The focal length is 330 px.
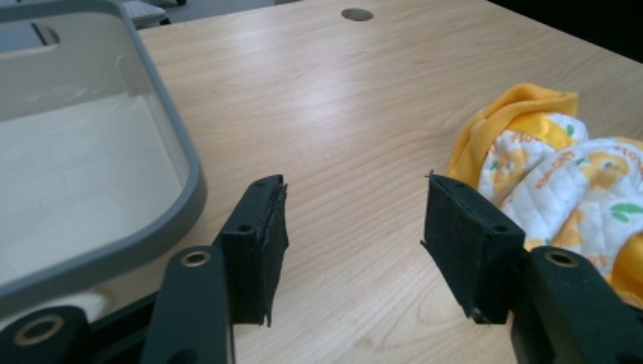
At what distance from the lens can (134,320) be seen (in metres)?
0.064

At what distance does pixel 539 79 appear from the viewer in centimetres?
39.2

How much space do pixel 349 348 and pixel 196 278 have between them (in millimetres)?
146

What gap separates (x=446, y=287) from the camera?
0.209 meters

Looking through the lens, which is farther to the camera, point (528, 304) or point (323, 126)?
point (323, 126)

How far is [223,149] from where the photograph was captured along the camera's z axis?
0.285 metres

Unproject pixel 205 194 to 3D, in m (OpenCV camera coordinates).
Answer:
(-0.053, 0.006, 0.149)

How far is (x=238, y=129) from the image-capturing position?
304mm

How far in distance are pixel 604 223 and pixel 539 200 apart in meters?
0.032

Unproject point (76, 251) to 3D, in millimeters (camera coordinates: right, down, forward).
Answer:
(-162, 45, 215)

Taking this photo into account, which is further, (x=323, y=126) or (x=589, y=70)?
(x=589, y=70)

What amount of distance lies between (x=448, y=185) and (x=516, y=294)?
3.2 centimetres

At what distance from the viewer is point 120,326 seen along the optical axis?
0.063 meters

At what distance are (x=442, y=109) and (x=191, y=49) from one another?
0.998 ft

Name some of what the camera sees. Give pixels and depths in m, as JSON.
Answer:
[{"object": "cloth", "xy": [564, 178], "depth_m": 0.186}]

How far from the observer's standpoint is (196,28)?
444 millimetres

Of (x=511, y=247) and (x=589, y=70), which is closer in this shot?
(x=511, y=247)

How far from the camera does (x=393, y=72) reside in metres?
0.388
